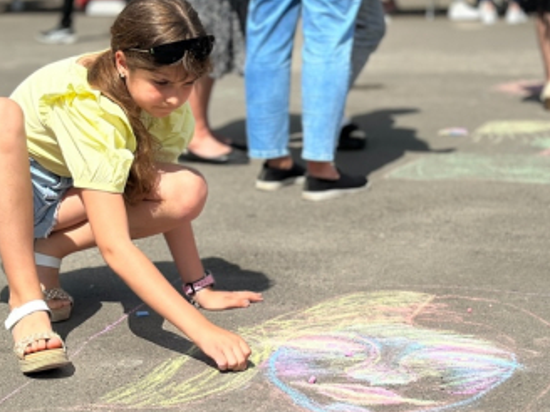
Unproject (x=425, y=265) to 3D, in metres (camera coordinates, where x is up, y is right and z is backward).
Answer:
(-0.19, 0.49, -4.33)

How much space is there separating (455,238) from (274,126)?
106 centimetres

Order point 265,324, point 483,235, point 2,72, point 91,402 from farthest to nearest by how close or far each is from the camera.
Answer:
1. point 2,72
2. point 483,235
3. point 265,324
4. point 91,402

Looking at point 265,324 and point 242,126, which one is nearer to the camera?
point 265,324

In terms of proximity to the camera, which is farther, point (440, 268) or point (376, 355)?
point (440, 268)

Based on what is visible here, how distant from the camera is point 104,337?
369cm

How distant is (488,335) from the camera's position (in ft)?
11.9

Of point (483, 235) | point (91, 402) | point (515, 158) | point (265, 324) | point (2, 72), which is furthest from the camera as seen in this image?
point (2, 72)

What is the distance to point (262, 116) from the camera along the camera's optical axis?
5.40 m

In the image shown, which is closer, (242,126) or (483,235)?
(483,235)

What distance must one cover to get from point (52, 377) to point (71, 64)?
86cm

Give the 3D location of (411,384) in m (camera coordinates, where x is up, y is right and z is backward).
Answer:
(-0.44, 0.34, -3.28)

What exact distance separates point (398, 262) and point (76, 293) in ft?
3.46

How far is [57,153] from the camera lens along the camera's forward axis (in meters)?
3.64

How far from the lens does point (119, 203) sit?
10.9 feet

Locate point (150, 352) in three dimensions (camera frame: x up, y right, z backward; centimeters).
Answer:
(-39, -33, -355)

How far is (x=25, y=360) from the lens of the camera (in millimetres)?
3346

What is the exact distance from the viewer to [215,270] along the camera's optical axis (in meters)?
4.36

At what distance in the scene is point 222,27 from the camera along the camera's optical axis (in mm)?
6121

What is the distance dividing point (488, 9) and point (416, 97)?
15.5ft

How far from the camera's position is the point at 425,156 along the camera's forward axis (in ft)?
20.4

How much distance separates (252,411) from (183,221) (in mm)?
794

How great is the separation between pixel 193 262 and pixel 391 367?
0.75 meters
